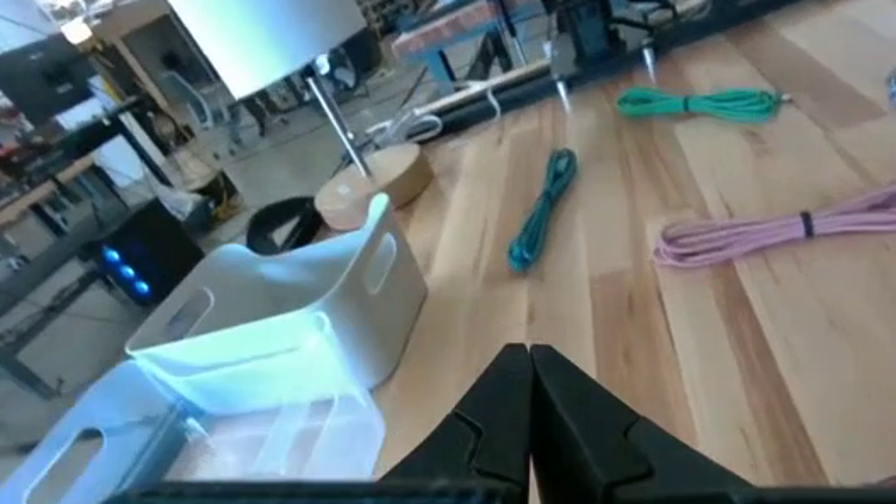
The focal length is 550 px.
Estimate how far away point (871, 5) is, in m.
0.530
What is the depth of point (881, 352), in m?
0.246
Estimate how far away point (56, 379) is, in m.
2.914
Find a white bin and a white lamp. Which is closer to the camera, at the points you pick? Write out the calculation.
White bin: at (291, 321), depth ≈ 32.7 cm
White lamp: at (265, 21), depth ≈ 49.6 cm
Depths: 32.7 < 49.6
Closer to the camera: white bin
